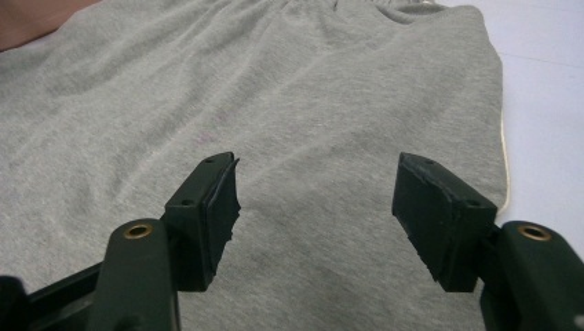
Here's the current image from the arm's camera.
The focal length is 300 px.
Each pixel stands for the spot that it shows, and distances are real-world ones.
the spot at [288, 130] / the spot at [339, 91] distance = 4.4 centimetres
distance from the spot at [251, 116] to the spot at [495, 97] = 15.4 centimetres
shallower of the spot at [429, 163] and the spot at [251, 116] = the spot at [429, 163]
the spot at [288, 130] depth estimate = 19.9 centimetres
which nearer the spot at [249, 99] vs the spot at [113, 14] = the spot at [249, 99]
